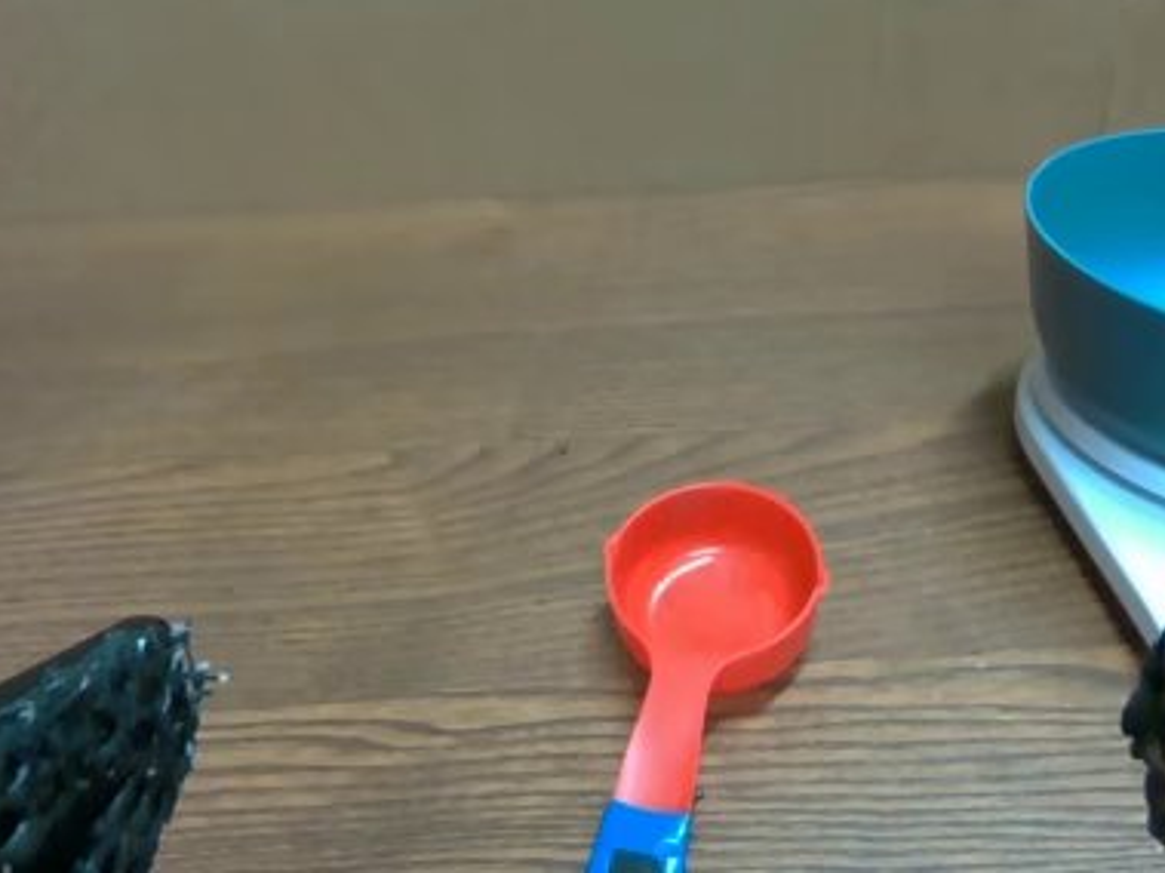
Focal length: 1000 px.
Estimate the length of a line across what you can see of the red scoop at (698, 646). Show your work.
Actual span ≈ 4.9 cm
Opposite edges: (631, 649), (806, 642)
Apparent span = √((806 − 631)² + (649 − 642)²) = 175 px
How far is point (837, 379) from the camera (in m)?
0.433
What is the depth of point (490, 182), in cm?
61.0
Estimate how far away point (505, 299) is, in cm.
50.0
